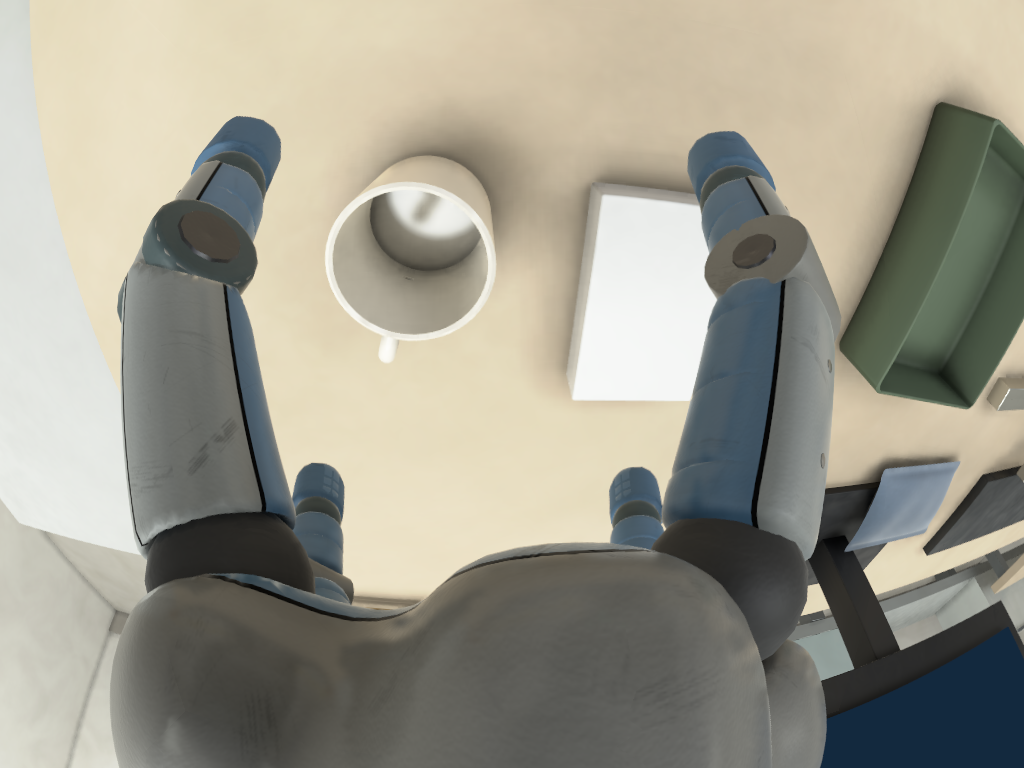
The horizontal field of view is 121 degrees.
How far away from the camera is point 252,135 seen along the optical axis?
0.315 feet

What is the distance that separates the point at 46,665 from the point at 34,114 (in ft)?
10.99

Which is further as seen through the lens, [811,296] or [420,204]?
[420,204]

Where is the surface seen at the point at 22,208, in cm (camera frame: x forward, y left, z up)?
(29.5, 51.4, 18.4)

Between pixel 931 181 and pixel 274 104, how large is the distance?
49.8cm

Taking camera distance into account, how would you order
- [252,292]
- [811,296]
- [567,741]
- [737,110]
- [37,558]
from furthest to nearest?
[37,558] > [252,292] > [737,110] > [811,296] > [567,741]

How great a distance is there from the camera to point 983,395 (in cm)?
45.2

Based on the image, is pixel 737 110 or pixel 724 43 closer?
pixel 724 43

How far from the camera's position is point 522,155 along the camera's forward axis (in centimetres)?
29.0

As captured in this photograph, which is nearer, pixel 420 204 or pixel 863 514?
pixel 420 204

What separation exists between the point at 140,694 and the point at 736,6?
38.2 centimetres

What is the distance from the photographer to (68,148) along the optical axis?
23.8 centimetres

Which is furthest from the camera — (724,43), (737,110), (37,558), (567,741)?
(37,558)

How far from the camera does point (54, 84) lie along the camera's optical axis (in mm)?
203

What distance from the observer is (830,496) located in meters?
0.52

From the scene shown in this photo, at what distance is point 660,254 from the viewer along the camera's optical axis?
0.30 m

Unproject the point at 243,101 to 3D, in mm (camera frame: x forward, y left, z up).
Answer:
(249, 179, 188)

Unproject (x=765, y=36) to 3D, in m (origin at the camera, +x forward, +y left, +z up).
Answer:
(0.235, -0.171, 0.234)

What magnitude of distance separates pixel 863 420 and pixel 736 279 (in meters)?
0.54

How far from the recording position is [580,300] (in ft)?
1.12

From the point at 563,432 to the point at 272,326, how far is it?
269 mm

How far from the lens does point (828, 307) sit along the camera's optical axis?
72mm

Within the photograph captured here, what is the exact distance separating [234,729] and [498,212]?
12.59 inches
